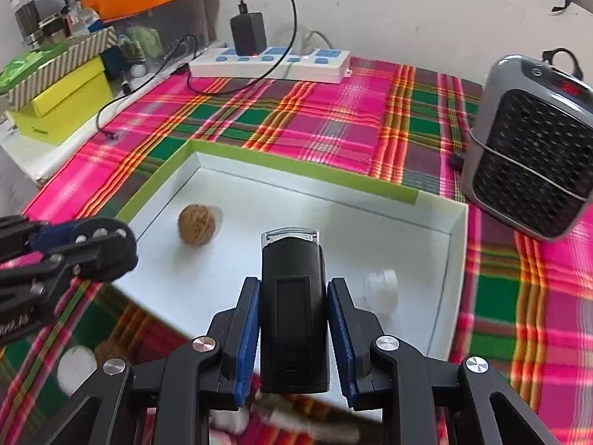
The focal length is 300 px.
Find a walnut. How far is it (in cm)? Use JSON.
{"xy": [197, 224], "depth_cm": 21.0}
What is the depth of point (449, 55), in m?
0.403
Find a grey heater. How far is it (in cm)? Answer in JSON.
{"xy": [542, 148], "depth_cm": 14.6}
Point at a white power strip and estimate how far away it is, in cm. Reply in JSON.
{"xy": [269, 62], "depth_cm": 39.4}
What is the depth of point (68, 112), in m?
0.376
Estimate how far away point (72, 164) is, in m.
0.329
